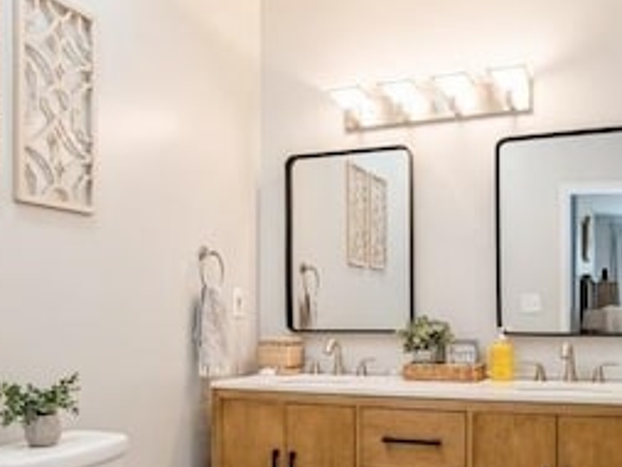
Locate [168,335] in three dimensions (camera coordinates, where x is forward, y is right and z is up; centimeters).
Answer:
(250, -48, -36)

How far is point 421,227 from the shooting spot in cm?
288

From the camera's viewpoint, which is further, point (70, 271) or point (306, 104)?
point (306, 104)

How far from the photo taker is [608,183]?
8.52 ft

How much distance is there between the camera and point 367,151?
2995 millimetres

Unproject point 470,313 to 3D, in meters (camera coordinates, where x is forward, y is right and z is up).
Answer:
(2.75, 0.62, -0.31)

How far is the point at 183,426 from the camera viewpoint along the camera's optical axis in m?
2.53

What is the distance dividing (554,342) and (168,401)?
141 centimetres

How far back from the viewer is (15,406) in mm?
1773

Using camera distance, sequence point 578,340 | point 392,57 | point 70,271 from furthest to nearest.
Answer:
point 392,57 → point 578,340 → point 70,271

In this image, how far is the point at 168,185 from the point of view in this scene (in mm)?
2579

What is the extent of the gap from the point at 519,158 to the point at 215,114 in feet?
3.85

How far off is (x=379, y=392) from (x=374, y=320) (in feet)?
2.01

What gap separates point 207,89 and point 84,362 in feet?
3.95

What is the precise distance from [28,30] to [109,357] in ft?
3.06

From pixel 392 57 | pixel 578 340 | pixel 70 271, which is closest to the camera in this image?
pixel 70 271

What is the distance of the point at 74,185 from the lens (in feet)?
7.07

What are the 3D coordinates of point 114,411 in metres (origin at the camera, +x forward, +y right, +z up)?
(2.22, -0.60, -0.55)

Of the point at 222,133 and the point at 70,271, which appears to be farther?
the point at 222,133

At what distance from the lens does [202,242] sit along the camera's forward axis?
274cm

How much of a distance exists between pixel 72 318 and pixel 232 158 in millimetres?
1100

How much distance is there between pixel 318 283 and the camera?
3008 millimetres
